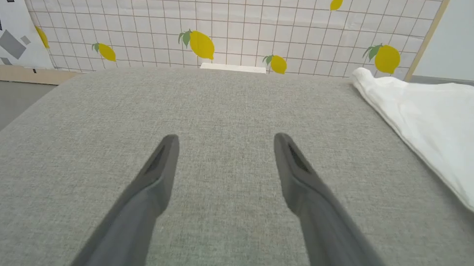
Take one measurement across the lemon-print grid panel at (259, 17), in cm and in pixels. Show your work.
Actual size ≈ 126.3 cm
Endpoints: (31, 17), (434, 17)
Size in pixels = 434 − 31 = 403 px
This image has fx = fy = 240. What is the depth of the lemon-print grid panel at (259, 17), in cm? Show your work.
Depth = focal length × actual size / size in pixels = 240 × 126.3 / 403 = 75.2 cm
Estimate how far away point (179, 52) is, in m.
0.83
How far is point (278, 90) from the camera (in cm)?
28.0
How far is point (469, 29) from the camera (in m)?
0.82
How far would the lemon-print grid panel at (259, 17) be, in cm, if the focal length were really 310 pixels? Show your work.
Depth = focal length × actual size / size in pixels = 310 × 126.3 / 403 = 97.2 cm
